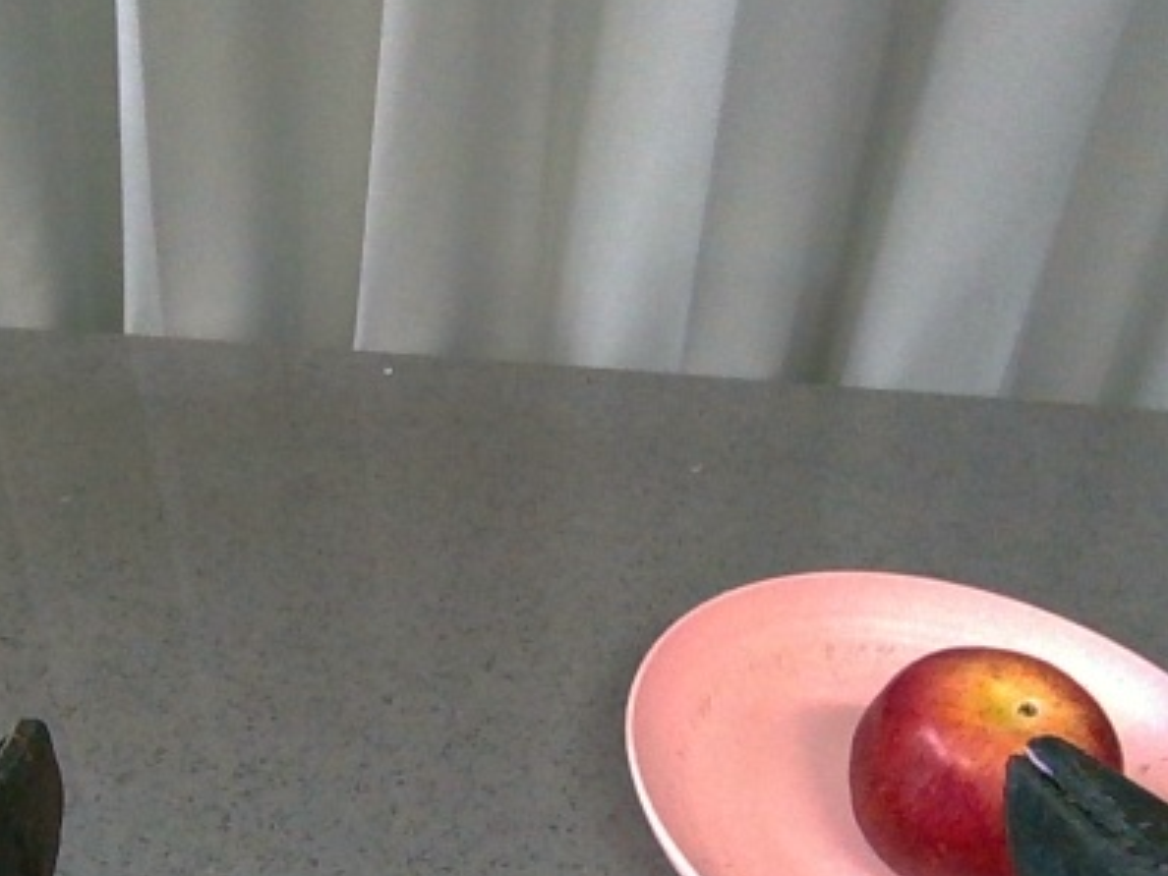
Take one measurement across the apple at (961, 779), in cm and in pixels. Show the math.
Actual size ~ 8.1 cm
Edges: (893, 869), (1048, 665)
Size in the image = sqrt((1048 - 893)**2 + (869 - 665)**2) = 256 px
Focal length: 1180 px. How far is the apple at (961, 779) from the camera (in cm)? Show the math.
Depth = focal length * actual size / size in the image = 1180 * 8.1 / 256 = 37.3 cm
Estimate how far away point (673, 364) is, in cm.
73.4
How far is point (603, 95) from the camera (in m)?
0.652
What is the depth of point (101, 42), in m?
0.677
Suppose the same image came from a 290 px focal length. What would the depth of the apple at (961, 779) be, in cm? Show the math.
Depth = focal length * actual size / size in the image = 290 * 8.1 / 256 = 9.2 cm
